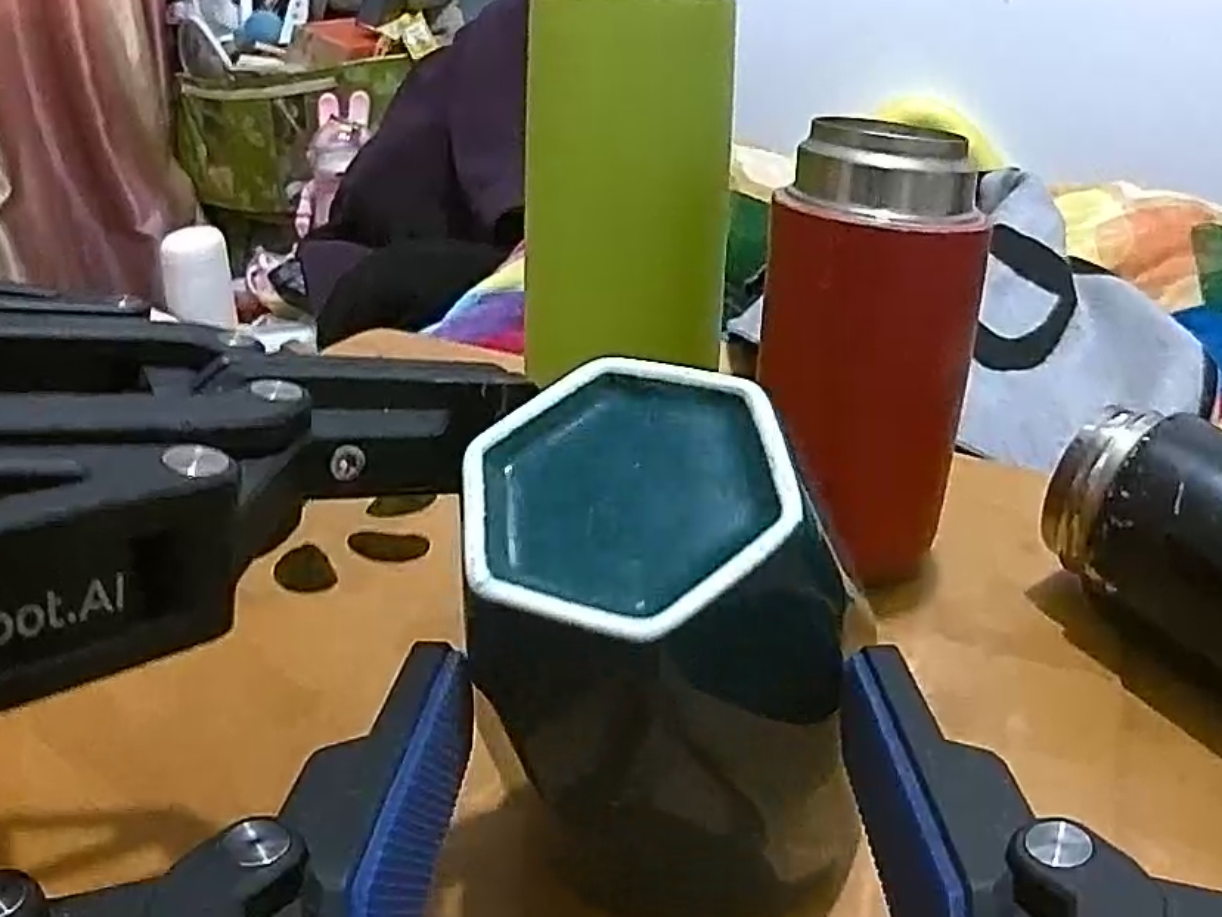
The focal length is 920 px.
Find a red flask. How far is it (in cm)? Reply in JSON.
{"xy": [874, 273], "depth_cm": 22.1}
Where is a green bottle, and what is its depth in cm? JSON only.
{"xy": [629, 33], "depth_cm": 23.3}
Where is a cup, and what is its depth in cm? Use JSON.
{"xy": [669, 613], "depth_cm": 10.5}
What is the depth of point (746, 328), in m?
0.602
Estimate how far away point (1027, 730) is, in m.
0.208
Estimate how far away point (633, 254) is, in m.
0.262
